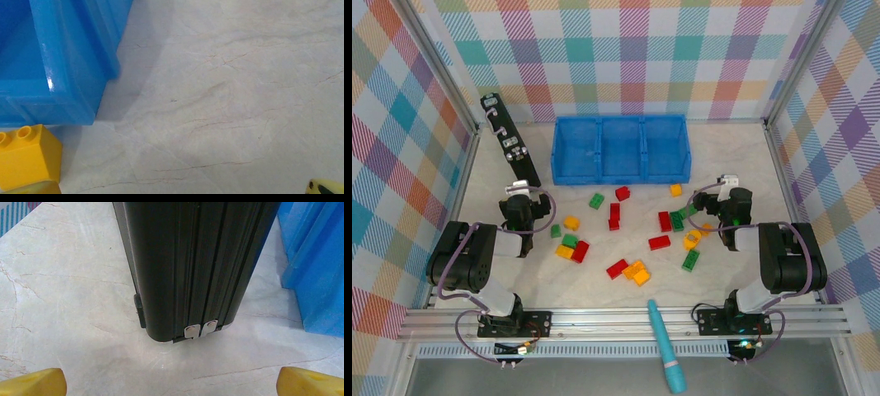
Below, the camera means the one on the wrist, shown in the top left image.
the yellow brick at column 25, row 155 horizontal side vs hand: Left
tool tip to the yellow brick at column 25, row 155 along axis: 5.3 centimetres
